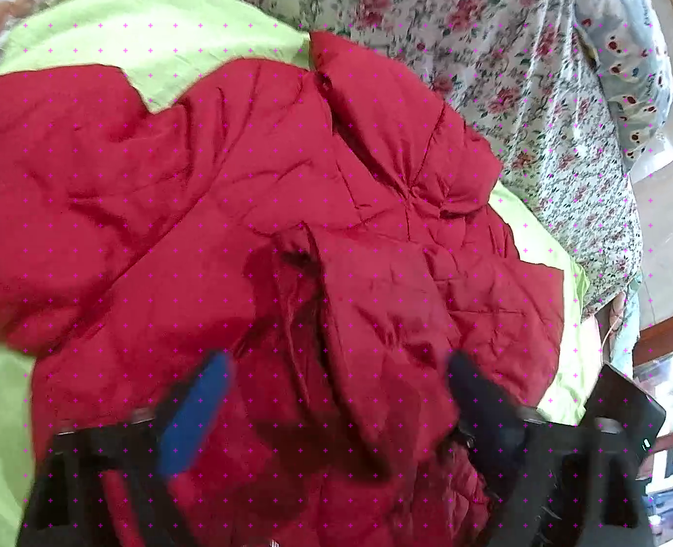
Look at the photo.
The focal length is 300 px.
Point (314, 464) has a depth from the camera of 14 centimetres.
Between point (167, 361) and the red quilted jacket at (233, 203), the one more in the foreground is point (167, 361).
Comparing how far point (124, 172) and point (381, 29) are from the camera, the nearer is point (124, 172).
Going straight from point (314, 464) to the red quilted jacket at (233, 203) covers 14 centimetres.
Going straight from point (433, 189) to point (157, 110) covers 25 centimetres.
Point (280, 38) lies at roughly 22 centimetres from the camera.
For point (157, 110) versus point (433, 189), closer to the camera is point (157, 110).
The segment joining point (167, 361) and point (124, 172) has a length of 9 centimetres.
